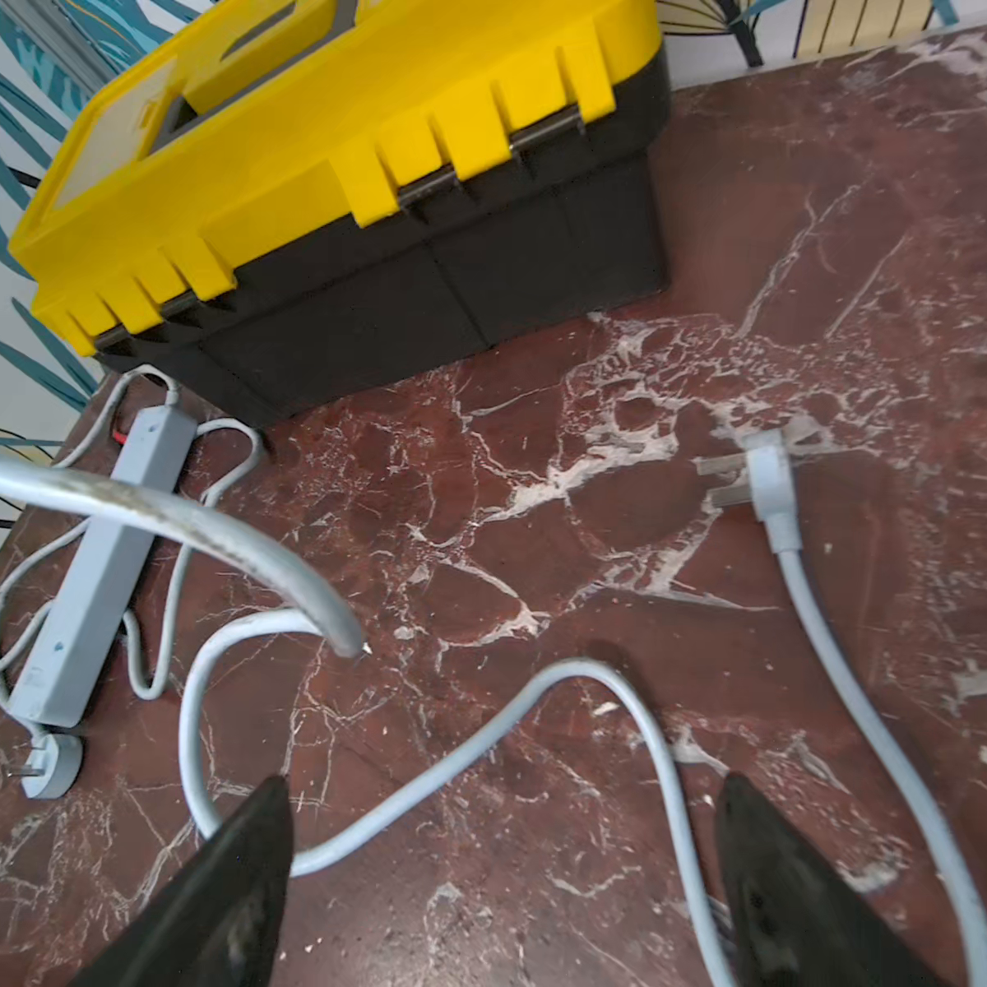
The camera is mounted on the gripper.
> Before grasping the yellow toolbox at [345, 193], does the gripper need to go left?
Yes
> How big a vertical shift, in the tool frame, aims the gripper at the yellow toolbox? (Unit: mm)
up: 86
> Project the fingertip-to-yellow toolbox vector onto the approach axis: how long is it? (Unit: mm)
217
